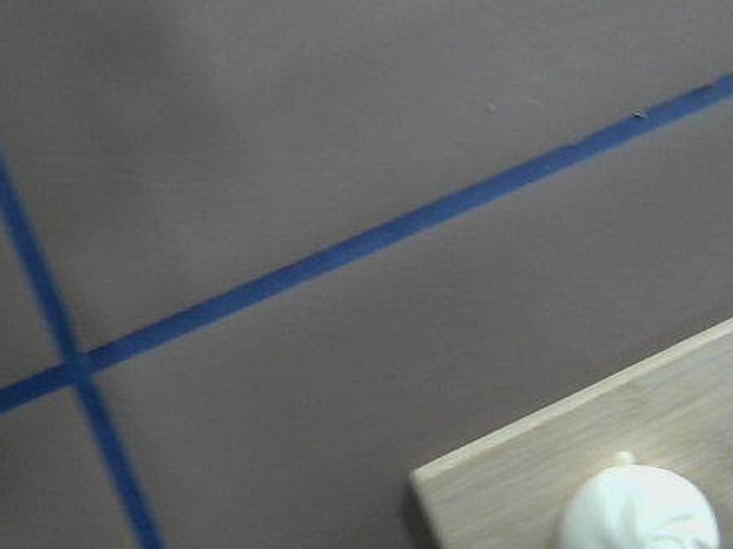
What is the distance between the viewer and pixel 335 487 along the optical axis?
0.325 m

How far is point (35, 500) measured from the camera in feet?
1.025

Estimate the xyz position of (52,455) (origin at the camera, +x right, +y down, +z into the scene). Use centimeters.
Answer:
(-13.3, 7.7, 31.5)

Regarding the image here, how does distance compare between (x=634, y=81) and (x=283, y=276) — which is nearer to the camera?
(x=283, y=276)

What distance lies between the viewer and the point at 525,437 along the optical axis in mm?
318

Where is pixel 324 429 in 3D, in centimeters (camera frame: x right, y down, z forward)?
(-1.8, 6.7, 32.7)

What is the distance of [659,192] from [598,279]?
4.8cm

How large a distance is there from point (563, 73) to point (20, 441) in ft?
0.932

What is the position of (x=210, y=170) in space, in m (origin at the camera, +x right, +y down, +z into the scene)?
(-0.067, -0.045, 0.332)

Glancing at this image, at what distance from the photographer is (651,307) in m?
0.344

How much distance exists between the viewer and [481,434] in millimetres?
332

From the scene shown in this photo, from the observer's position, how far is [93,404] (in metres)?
0.318

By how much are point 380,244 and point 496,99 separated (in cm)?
8.2

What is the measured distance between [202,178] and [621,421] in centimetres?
20.5

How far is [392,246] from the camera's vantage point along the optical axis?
336 mm

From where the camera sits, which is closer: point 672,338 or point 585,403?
point 585,403

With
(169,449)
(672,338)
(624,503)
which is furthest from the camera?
(672,338)

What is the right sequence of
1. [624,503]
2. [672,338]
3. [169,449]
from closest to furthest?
[624,503] < [169,449] < [672,338]

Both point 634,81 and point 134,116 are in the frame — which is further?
point 634,81

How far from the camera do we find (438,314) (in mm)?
336

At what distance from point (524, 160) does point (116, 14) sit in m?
0.188

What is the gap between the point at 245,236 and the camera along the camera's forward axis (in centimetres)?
33.1

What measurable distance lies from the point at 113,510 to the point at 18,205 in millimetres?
136
